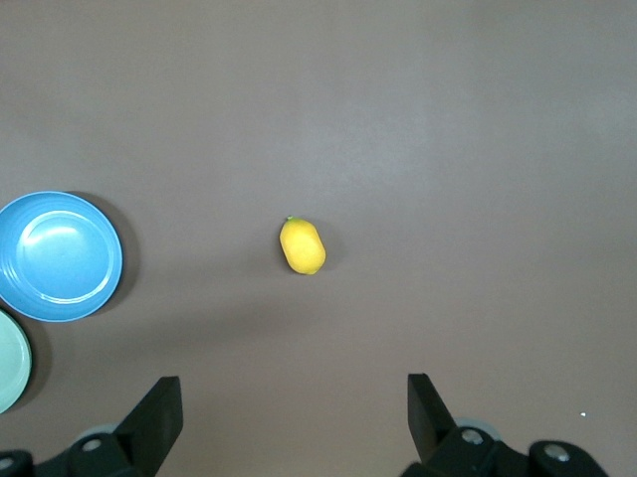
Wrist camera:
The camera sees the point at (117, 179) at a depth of 58.6 cm.
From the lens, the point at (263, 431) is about 64.3 cm away.
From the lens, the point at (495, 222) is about 62.5 cm away.
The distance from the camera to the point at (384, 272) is 62.4 cm.
